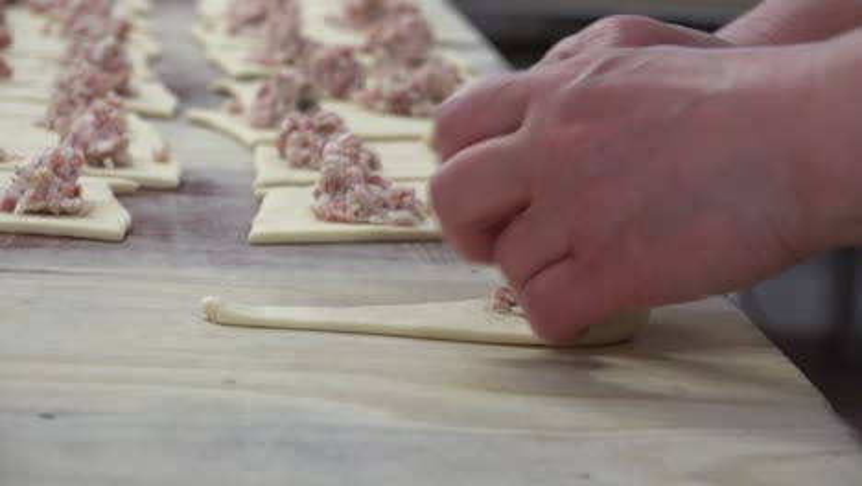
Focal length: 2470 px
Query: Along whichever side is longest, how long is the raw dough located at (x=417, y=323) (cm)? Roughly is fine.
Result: 12 cm
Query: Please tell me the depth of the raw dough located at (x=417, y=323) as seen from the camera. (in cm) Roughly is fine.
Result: 70 cm
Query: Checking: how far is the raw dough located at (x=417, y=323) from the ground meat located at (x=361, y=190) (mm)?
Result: 111 mm
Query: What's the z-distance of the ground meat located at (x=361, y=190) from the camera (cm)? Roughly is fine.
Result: 80 cm
